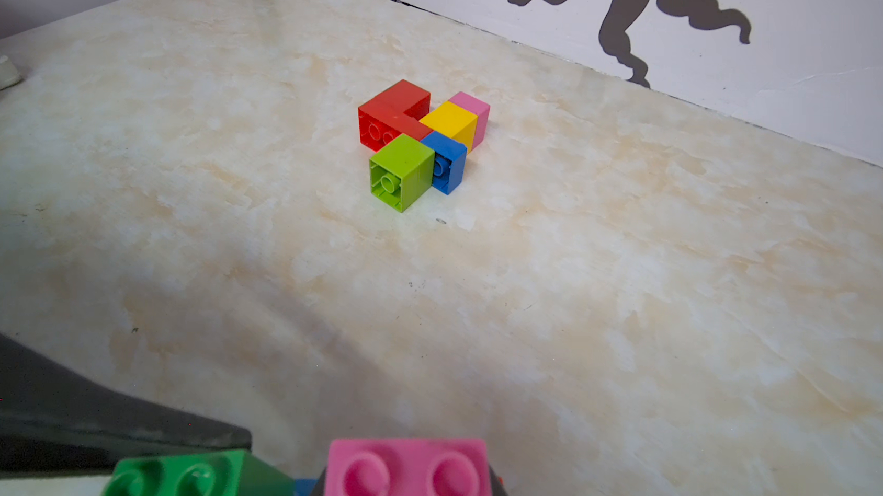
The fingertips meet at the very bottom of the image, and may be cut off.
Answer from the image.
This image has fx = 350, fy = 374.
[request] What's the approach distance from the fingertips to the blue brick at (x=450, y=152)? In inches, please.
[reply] 8.3 inches
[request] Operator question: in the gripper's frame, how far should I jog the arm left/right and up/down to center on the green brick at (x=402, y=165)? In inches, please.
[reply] left by 0.3 inches and up by 1.8 inches
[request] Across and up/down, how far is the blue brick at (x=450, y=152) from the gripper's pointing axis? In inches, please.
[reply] right by 1.1 inches and up by 2.1 inches
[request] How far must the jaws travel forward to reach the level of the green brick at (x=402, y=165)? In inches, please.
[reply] 7.7 inches
